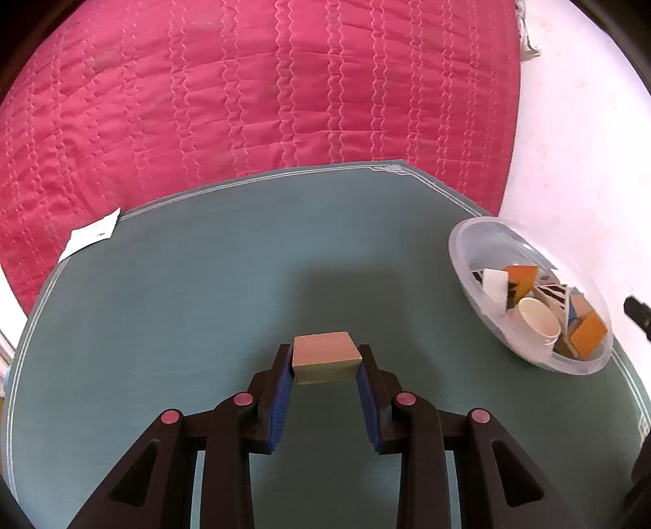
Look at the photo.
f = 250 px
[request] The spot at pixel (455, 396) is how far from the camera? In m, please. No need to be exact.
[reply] 0.14 meters.
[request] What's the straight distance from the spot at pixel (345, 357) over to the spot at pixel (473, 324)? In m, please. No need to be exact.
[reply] 0.14 meters.
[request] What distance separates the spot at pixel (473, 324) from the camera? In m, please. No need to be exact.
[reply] 0.19 meters.
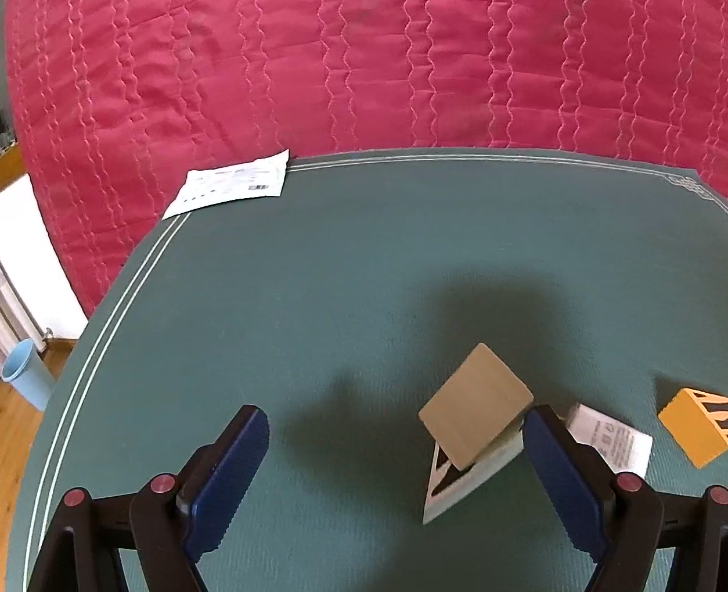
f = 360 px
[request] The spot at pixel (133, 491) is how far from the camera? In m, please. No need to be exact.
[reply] 0.14 meters.
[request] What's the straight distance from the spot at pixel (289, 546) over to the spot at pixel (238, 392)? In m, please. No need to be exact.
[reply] 0.09 meters.
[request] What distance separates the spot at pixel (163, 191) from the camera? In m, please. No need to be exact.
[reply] 0.47 meters.
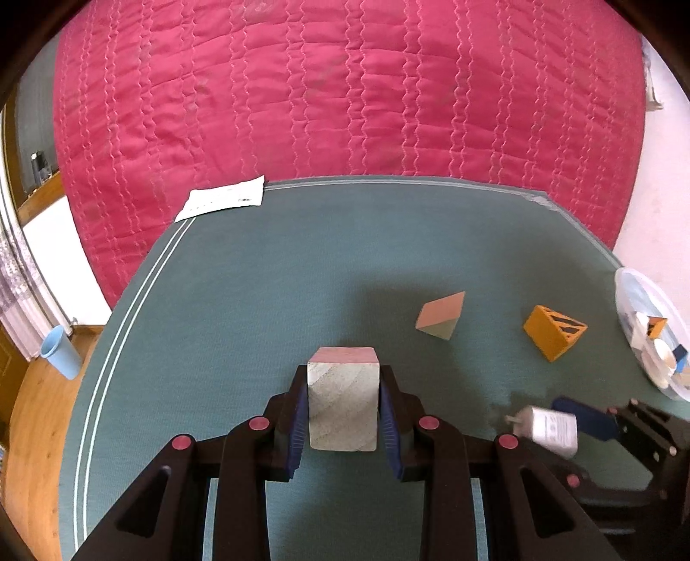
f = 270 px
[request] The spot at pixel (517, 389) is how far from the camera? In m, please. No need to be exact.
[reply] 0.16 meters.
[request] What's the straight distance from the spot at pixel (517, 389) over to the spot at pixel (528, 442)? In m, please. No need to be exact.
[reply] 0.05 meters.
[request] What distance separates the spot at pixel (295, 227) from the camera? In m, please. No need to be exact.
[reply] 0.31 meters.
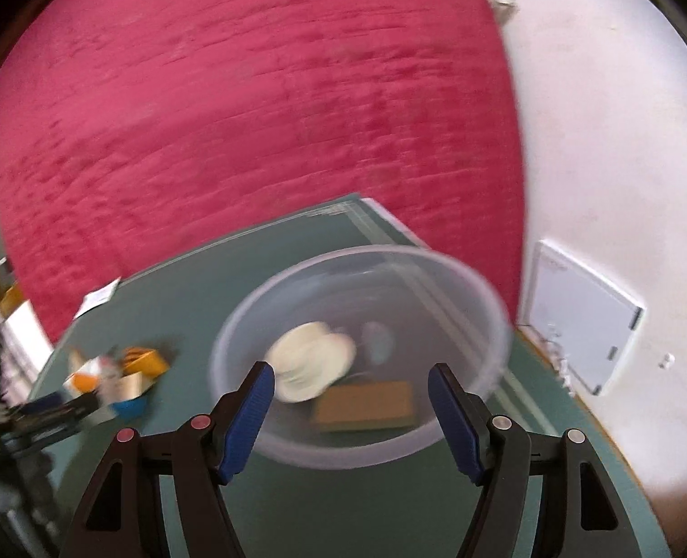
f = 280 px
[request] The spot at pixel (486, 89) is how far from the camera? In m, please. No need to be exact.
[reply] 0.52 meters.
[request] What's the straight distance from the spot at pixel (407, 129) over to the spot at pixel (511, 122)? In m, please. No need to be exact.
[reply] 0.32 meters.
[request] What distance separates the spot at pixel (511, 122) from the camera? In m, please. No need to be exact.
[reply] 0.57 meters.
